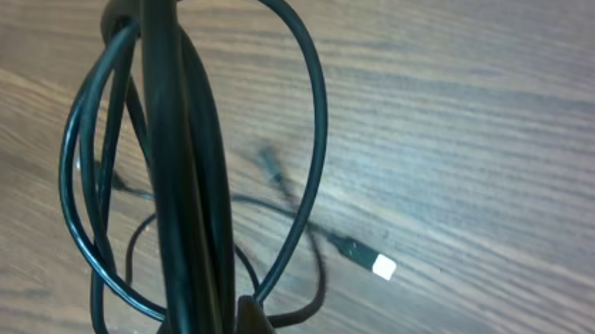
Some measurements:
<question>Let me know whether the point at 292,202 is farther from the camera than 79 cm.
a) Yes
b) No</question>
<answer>b</answer>
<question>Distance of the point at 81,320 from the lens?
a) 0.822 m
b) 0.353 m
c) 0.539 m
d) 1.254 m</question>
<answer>b</answer>
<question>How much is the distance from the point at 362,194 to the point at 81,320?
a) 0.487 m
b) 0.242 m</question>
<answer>b</answer>
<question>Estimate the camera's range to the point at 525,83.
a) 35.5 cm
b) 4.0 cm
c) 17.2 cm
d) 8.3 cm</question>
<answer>a</answer>
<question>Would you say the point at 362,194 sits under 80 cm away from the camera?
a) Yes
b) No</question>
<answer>a</answer>
